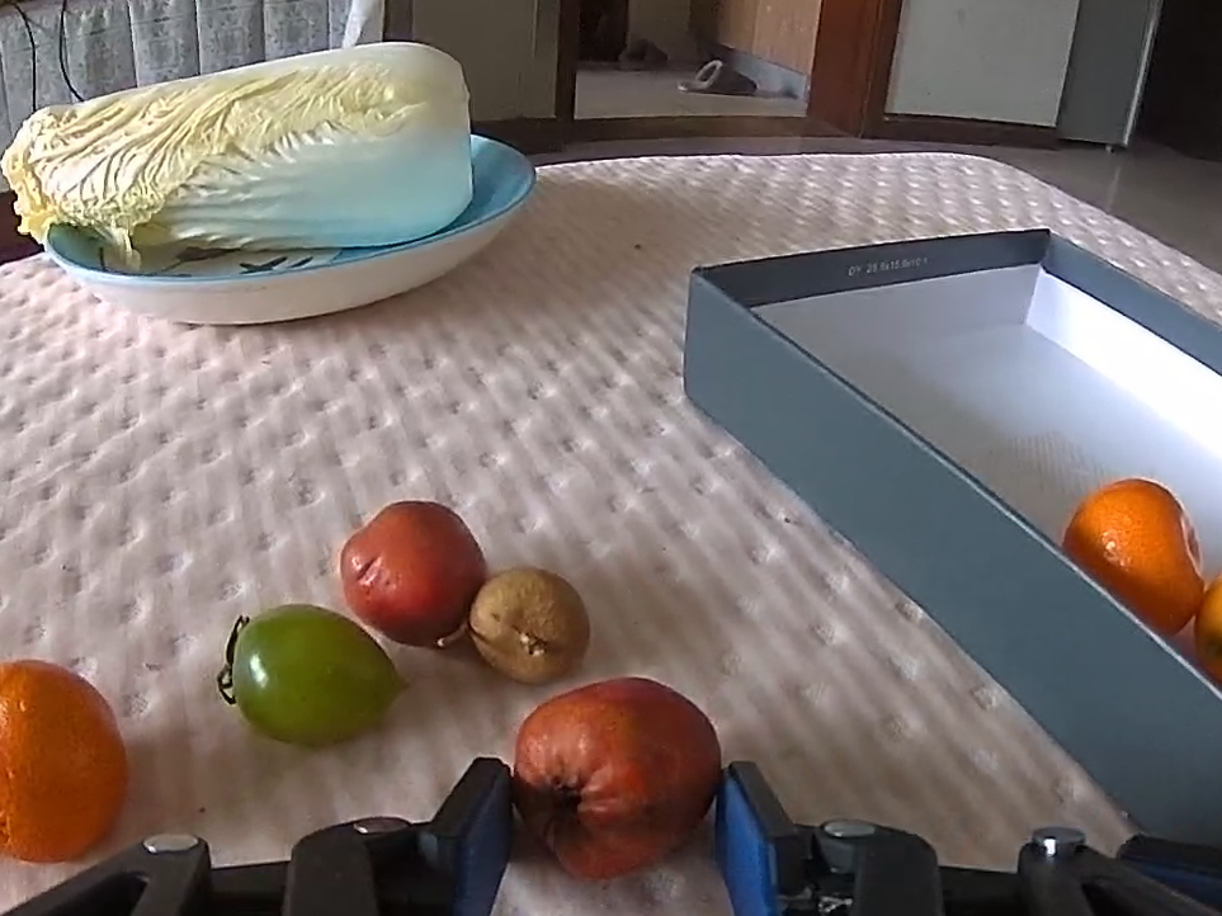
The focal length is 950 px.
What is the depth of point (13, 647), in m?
0.190
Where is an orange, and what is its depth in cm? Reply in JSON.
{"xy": [29, 742], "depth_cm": 13.9}
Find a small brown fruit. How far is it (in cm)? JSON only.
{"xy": [528, 626], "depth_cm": 18.5}
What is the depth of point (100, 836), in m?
0.152
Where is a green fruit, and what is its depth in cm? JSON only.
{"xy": [308, 673], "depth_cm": 16.8}
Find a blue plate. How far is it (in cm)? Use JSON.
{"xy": [315, 270], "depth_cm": 28.2}
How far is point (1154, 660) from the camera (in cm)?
15.6
